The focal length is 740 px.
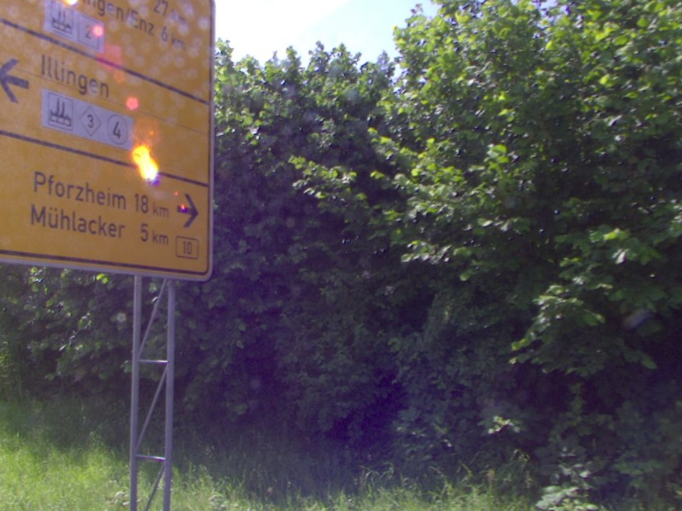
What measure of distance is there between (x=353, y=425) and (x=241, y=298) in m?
2.15

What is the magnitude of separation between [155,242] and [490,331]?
11.3ft

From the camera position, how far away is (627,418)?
22.2 feet

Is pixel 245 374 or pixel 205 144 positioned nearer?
pixel 205 144

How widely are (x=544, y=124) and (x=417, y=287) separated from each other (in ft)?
7.83

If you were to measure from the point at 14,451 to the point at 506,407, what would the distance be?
5.65 m

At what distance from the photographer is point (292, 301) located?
9.33 meters

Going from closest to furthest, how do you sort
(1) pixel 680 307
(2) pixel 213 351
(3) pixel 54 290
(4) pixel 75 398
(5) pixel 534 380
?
1. (1) pixel 680 307
2. (5) pixel 534 380
3. (2) pixel 213 351
4. (3) pixel 54 290
5. (4) pixel 75 398

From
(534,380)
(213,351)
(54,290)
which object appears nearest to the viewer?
(534,380)

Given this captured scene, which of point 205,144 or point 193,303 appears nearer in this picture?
point 205,144

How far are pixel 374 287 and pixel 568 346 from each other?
2463mm

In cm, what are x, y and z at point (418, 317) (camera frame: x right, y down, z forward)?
(88, 69, 883)

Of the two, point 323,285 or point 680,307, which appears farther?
point 323,285

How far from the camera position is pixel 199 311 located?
830cm

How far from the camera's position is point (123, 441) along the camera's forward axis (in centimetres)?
894

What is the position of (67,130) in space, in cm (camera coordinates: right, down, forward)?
(-195, -86, 514)

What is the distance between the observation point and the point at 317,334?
330 inches

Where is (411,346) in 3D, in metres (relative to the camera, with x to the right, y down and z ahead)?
(0.72, 0.94, 8.01)

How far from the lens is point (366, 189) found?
29.8 ft

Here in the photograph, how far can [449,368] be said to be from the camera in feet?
25.0

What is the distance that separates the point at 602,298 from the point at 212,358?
403cm

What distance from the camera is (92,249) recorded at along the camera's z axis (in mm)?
5279

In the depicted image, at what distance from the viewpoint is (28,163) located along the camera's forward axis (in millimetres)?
4805
